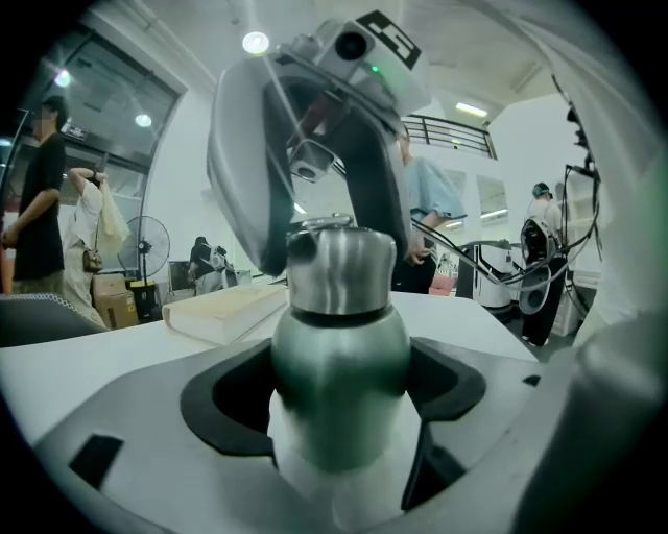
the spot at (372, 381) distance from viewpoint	6.4 cm
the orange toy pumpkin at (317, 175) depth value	Not in the image
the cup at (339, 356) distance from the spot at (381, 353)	2.1 cm
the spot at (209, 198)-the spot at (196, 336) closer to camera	The spot at (196, 336)
